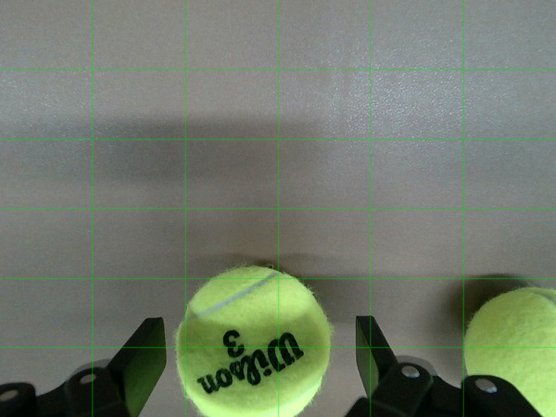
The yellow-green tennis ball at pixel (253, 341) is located 2.7cm from the end effector's fingertips.
